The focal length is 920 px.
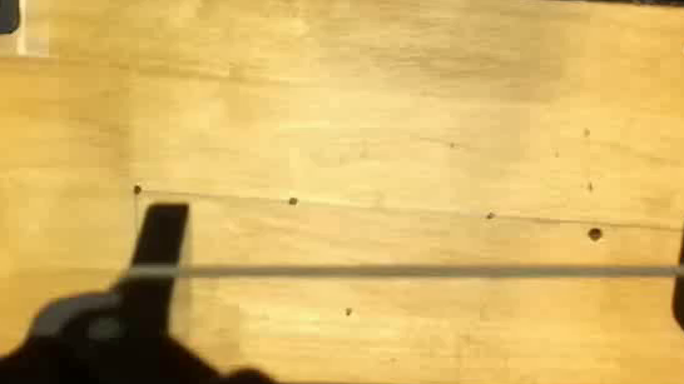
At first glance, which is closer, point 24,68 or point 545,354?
point 24,68

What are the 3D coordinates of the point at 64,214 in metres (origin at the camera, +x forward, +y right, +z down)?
(0.605, -0.186, 0.015)

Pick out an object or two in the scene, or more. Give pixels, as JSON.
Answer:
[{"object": "pale rubber band", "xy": [436, 273]}]

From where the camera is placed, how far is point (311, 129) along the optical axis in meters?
0.59

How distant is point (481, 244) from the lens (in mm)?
619

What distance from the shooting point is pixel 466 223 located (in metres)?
0.61

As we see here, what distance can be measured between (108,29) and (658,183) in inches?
14.28

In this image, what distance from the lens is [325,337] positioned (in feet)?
2.10

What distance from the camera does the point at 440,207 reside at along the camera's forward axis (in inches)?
23.99

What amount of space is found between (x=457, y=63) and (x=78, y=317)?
1.577 feet

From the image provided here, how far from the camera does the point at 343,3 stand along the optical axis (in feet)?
1.83

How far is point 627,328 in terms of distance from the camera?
2.109ft

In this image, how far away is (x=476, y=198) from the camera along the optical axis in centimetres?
60.8

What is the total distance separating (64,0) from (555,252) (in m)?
0.36

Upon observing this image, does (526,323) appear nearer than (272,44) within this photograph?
No

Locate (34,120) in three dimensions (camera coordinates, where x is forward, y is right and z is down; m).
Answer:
(0.581, -0.200, -0.046)

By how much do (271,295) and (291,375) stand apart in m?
0.06
